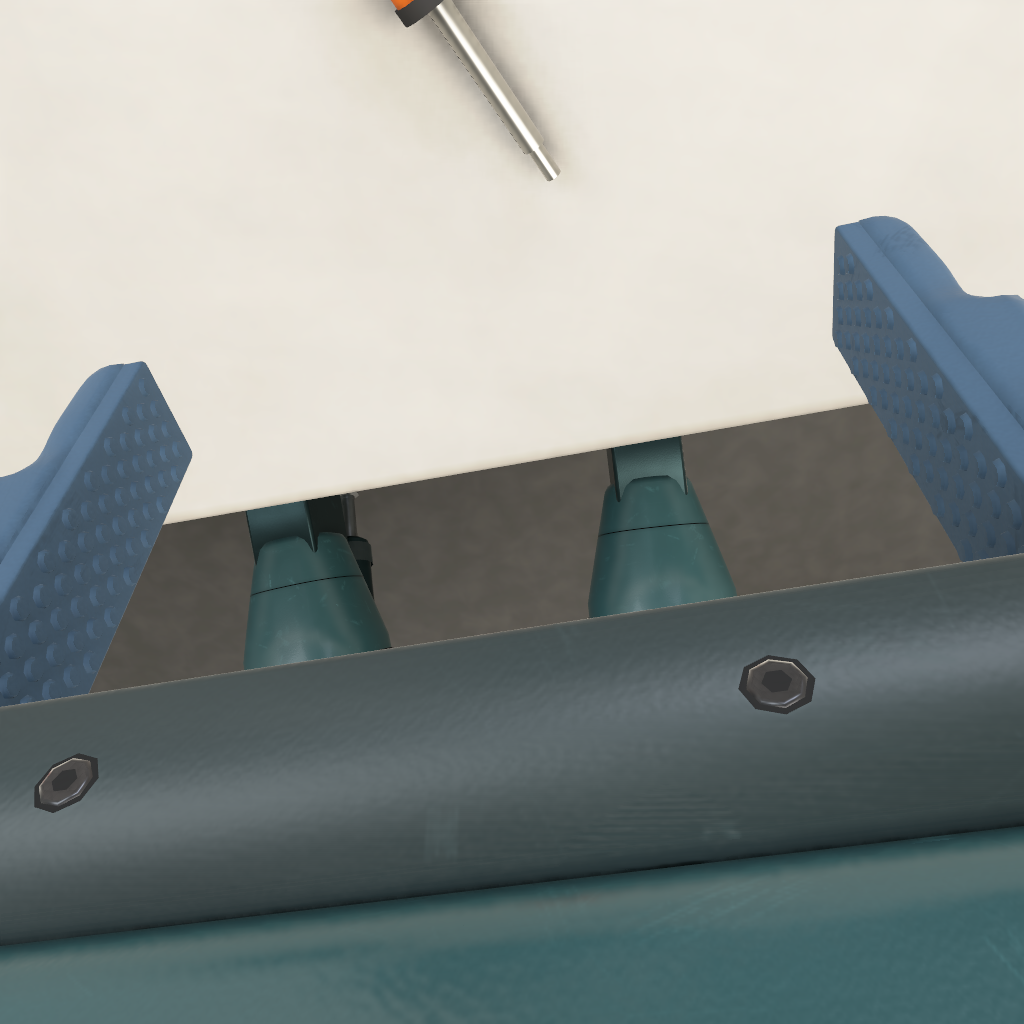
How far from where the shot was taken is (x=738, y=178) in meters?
0.325

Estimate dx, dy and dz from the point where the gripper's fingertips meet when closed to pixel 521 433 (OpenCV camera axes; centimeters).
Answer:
(0.8, -0.7, 24.3)

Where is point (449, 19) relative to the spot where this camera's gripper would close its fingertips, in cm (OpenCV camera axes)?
(-1.5, -12.3, 12.8)

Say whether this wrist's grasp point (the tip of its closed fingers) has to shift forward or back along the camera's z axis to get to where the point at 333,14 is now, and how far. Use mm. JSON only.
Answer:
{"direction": "forward", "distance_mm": 140}

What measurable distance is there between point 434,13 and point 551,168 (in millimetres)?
60

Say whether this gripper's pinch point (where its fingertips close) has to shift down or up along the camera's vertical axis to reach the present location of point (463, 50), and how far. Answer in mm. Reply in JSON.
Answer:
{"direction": "up", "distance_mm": 116}

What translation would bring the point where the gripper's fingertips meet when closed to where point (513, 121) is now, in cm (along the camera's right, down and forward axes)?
(0.5, -10.0, 14.7)

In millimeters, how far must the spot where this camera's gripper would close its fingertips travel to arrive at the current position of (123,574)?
66

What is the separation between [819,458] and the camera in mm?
1295

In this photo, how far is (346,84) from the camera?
0.996 ft

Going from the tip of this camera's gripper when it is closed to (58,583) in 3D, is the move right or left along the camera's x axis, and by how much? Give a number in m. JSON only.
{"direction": "left", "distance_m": 0.054}

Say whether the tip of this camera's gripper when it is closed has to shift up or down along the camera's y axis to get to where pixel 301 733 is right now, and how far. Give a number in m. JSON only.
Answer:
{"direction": "down", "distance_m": 0.043}

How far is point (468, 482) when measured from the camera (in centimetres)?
131.4

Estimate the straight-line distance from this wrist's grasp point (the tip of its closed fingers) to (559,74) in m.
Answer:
0.194

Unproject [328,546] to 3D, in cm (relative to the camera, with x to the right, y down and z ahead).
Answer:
(-14.1, 2.7, 70.2)

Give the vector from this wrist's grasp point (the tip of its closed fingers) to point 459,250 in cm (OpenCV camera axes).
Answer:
(-1.6, -7.1, 19.0)

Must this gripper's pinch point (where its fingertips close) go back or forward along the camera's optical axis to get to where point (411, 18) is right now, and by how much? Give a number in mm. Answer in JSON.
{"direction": "forward", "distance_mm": 122}

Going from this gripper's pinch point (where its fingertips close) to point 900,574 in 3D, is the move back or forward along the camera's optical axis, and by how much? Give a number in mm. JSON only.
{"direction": "back", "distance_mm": 85}
